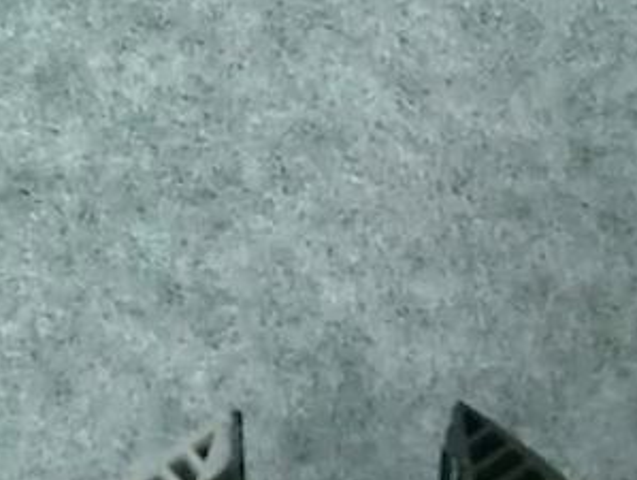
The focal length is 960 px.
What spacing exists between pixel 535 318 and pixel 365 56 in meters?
0.06

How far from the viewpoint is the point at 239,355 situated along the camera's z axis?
16.2 centimetres

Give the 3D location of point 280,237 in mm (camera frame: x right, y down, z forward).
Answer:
(-7, 0, 169)

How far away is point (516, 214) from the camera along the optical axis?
0.575 feet

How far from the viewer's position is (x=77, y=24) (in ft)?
0.58

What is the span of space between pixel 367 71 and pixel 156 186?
0.145 ft

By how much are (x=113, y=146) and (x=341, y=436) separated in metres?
0.06

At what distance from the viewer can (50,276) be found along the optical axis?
0.535ft

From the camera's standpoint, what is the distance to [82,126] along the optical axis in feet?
0.56

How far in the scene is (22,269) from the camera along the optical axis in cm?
16.3

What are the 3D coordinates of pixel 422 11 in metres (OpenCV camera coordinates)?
(0.020, -0.043, 0.185)

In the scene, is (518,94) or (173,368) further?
(518,94)

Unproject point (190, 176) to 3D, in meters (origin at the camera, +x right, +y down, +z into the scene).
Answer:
(-0.022, -0.011, 0.171)

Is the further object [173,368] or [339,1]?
[339,1]

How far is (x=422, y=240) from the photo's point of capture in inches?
6.77

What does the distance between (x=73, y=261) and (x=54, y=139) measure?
0.072ft

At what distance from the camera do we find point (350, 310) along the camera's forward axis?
0.547 feet

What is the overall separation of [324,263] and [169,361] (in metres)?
0.03

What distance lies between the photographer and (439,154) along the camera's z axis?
17.7cm

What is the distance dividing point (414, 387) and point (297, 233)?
34mm
